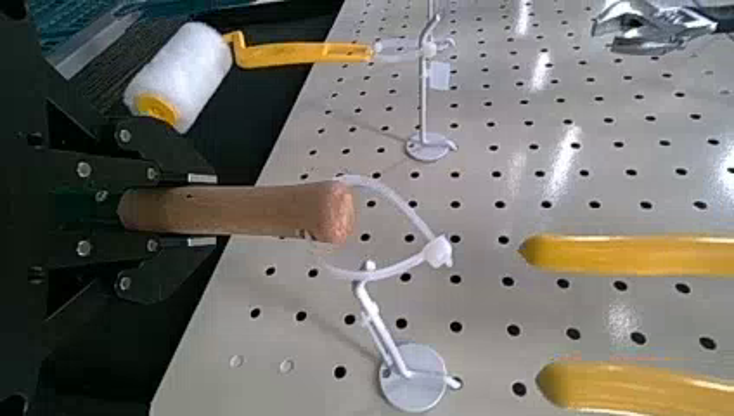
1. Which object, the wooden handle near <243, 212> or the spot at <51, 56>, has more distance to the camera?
the spot at <51, 56>
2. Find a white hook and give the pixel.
<412, 382>
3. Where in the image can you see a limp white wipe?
not in view
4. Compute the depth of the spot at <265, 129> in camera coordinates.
0.382 m
